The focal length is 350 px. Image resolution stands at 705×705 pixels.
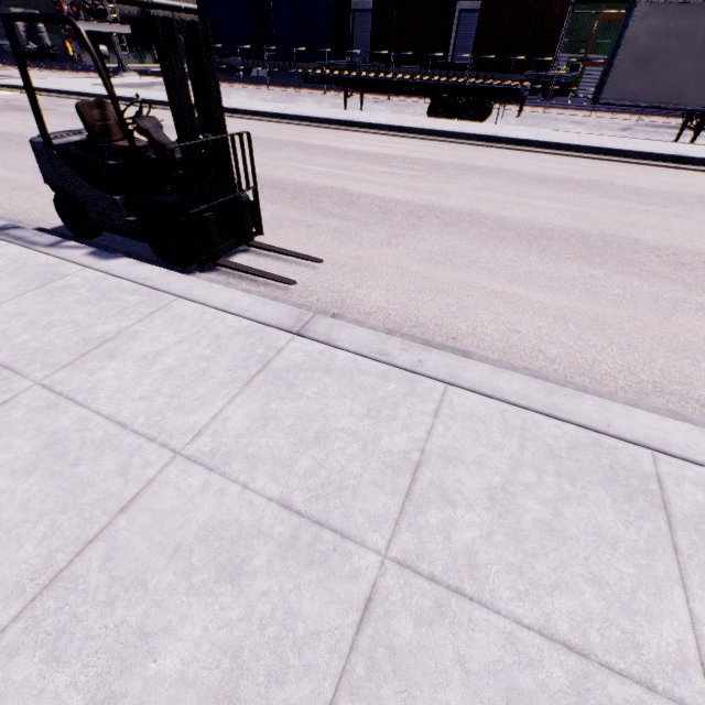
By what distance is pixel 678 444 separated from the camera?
214 centimetres

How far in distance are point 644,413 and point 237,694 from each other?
2693mm

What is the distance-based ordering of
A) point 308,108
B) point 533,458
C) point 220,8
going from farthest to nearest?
point 220,8 > point 308,108 > point 533,458

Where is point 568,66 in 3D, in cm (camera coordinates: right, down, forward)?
(1771, -2339, 2884)

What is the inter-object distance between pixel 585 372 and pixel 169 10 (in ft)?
217

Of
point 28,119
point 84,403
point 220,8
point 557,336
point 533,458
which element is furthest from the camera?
point 220,8

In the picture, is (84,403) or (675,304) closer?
(84,403)

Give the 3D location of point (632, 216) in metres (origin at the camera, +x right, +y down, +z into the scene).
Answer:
(5.04, -2.44, 6.33)

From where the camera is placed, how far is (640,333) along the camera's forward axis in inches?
139

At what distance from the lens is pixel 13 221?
4969mm

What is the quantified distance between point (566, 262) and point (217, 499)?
5.02 meters

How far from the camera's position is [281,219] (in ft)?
18.4

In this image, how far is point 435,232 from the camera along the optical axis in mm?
5395

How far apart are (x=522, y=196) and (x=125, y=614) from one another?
27.0ft

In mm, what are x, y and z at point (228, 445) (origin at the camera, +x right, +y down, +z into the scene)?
(-720, 541, 2049)

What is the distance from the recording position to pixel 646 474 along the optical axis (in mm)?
2002

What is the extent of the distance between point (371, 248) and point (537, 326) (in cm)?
238

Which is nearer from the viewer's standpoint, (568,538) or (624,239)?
(568,538)

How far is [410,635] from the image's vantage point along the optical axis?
1.41 meters

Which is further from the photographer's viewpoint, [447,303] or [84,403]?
[447,303]

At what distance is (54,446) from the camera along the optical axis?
200 centimetres

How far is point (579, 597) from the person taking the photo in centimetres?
152

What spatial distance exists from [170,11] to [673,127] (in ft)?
194
